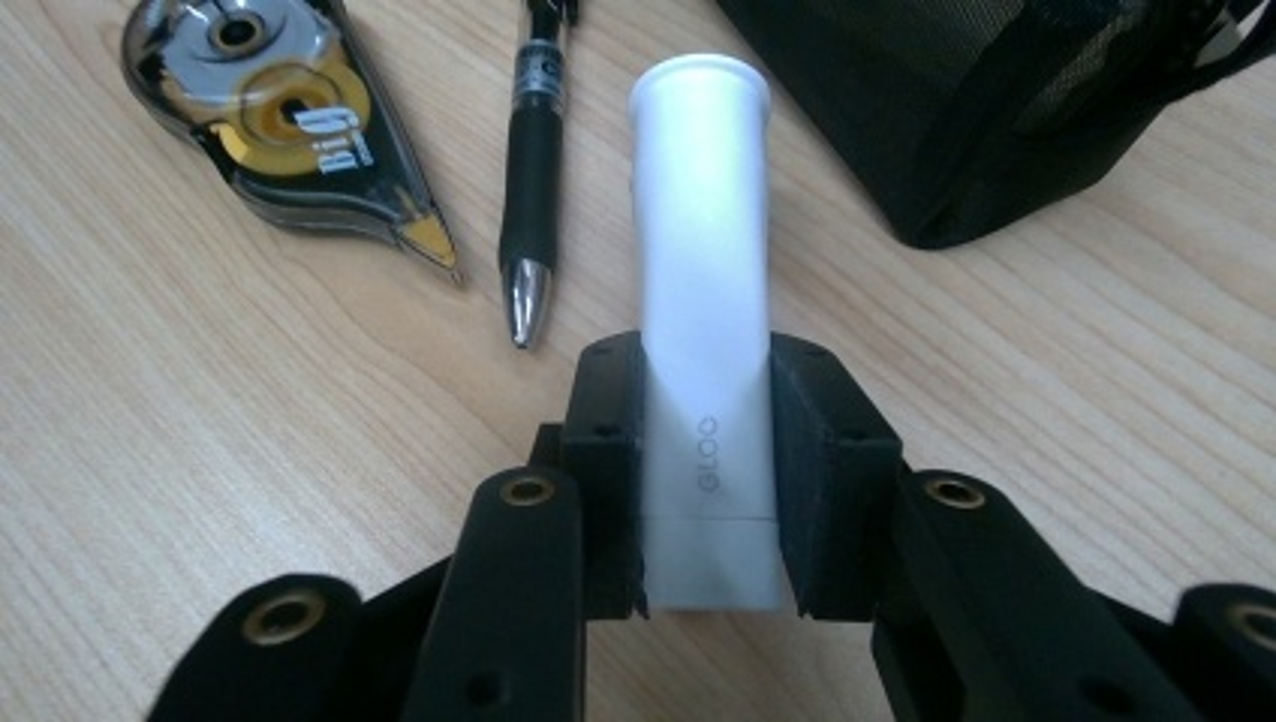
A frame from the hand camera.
**Tell me if the white glue stick is wider than 4 cm. Reply YES or NO.**
NO

**I want the one farther from the camera, the tape roller or the black pouch.**
the tape roller

**Whats the length of the white glue stick
Roughly is fine.**
9 cm

**How far from the camera would you say the pen is? Roughly is fine.**
14 cm

**From where this photo was taken, how far away is the white glue stick? Roughly is fine.**
10 cm

